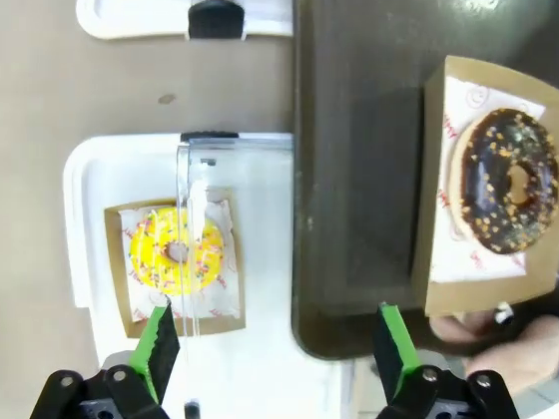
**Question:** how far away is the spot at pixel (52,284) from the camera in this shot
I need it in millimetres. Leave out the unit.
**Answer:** 359

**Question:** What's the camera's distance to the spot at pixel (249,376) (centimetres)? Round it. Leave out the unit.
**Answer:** 41

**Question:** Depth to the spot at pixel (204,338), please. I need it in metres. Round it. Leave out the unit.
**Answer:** 0.39

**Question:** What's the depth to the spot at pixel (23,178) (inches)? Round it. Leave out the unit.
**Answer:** 13

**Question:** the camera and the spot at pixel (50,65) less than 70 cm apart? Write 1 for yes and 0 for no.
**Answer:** 1

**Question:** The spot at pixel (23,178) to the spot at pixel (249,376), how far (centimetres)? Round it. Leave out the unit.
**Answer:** 36

